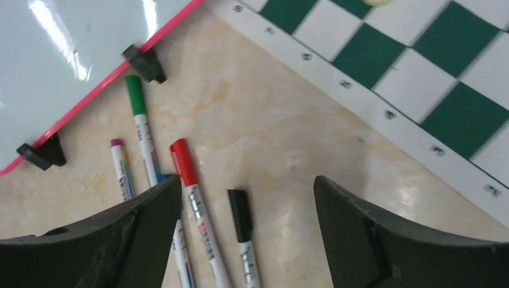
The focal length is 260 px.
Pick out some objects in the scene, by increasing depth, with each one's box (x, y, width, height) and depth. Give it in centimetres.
1. green white chessboard: [208, 0, 301, 227]; 16.9 cm
2. black marker: [228, 190, 33, 98]; 20.2 cm
3. whiteboard with pink frame: [0, 0, 204, 175]; 21.6 cm
4. red marker: [169, 139, 62, 149]; 21.9 cm
5. green marker: [125, 75, 35, 112]; 24.2 cm
6. purple marker: [110, 139, 24, 62]; 24.7 cm

